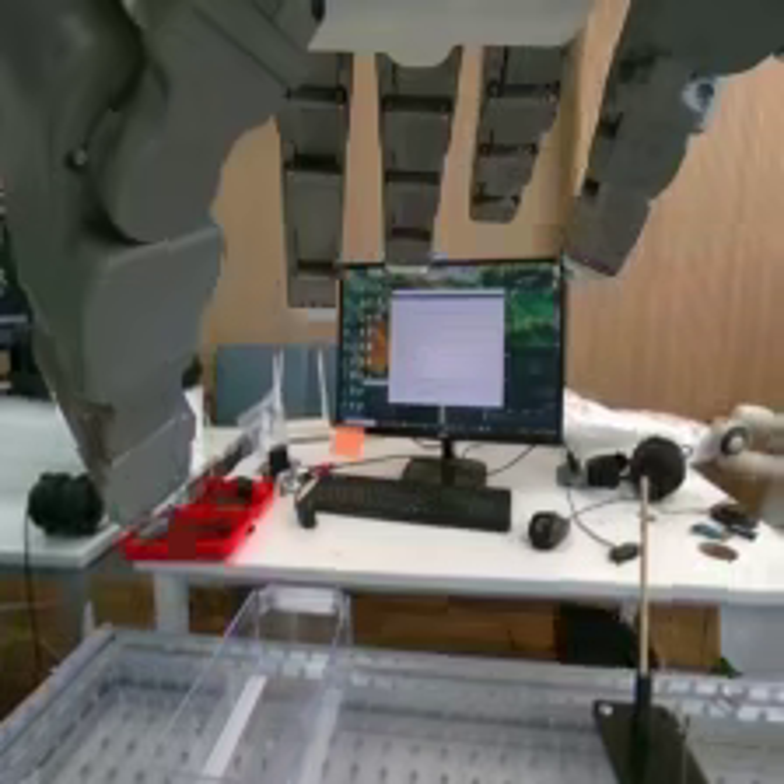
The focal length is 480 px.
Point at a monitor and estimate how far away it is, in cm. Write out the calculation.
Location: (449, 351)
Edges: (341, 351), (561, 351)
Apparent size = 561 - 341 = 220 px
Physical size ≈ 52.1 cm
Depth = focal length × physical size / apparent size = 480 × 52.1 / 220 = 113.7 cm
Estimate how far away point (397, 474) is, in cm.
117.5
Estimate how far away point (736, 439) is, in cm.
233.6
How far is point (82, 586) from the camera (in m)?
0.854
